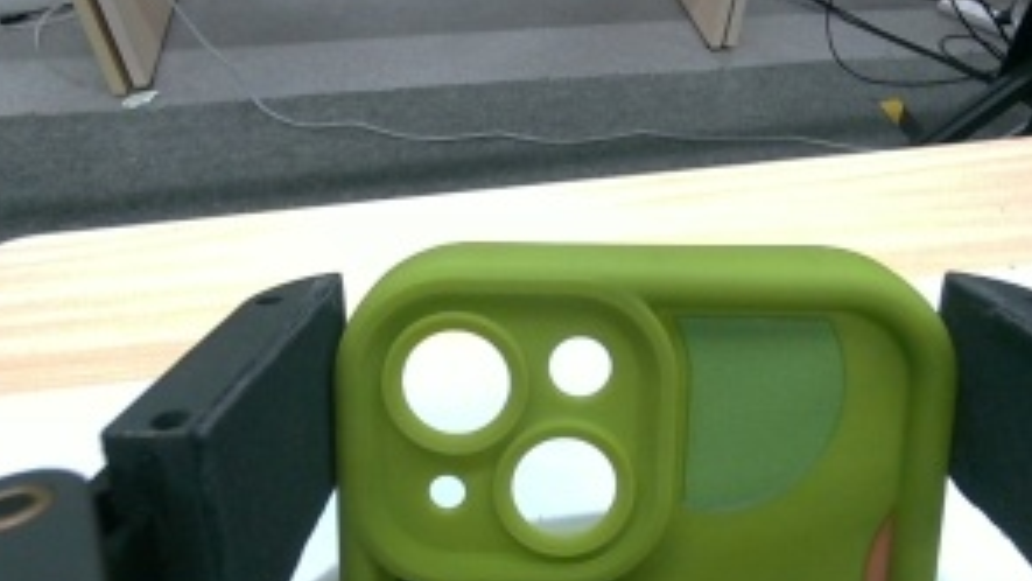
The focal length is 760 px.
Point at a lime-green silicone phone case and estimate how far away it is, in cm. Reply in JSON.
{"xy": [645, 421], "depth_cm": 8.8}
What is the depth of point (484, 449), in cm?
8.8
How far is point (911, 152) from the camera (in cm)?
38.1
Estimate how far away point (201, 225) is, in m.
0.320
